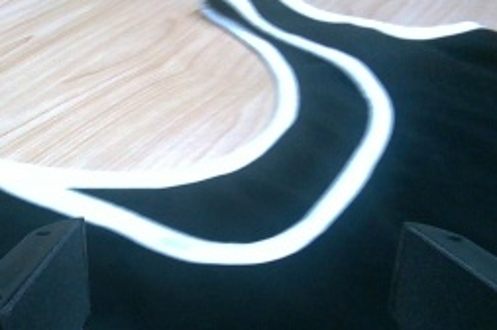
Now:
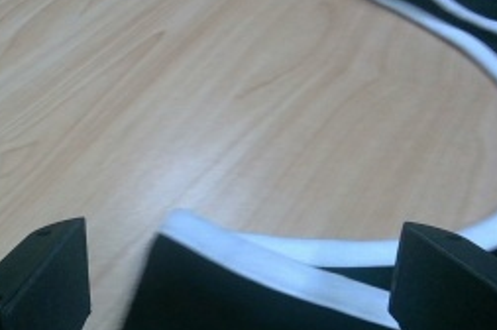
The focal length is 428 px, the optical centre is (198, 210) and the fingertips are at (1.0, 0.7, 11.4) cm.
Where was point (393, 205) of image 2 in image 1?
[147, 153]
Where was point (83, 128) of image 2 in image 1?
out of view
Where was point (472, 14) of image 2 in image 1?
[274, 29]
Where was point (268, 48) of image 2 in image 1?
[107, 49]
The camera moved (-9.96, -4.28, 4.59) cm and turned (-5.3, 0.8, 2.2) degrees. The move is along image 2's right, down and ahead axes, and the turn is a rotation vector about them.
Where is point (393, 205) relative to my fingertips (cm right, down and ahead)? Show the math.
Match in image 1: (147, 153)
Lens distortion: small
With the camera's turn undone = (147, 153) rotated by (5.3, -0.8, -2.2) degrees = (137, 114)
Disparity in x = 137 - 393 = -256 px
Pixels from centre = 137 - 198 = -61 px
Depth = (focal length * move right - pixels from centre * move ahead) / disparity = (428 * (-9.96) - (-61) * 4.59) / (-256) = (-4262.88 - (-279.99)) / (-256) = -3982.89 / (-256) = 15.6 cm
Right of the camera = (x - centre x) * depth / focal length = (393 - 198) * 15.6 / 428 = 7.1 cm
Down from the camera = (y - centre y) * depth / focal length = (205 - 210) * 15.6 / 428 = -0.2 cm
Offset = (right, down, depth) - fingertips = (7.1, -0.2, 15.6) - (1.0, 0.7, 11.4) = (6.1, -0.9, 4.2) cm
Would the fingertips close on that exact spot? no
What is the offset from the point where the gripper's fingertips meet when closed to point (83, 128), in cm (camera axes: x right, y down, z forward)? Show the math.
Match in image 1: out of view, so can't triangulate
Depth: about 17.6 cm
Right of the camera = (x - centre x) * depth / focal length = (83 - 198) * 17.6 / 428 = -4.7 cm
Down from the camera = (y - centre y) * depth / focal length = (128 - 210) * 17.6 / 428 = -3.4 cm
Offset = (right, down, depth) - fingertips = (-4.7, -3.4, 17.6) - (1.0, 0.7, 11.4) = (-5.7, -4.1, 6.2) cm
Would the fingertips close on that exact spot? no
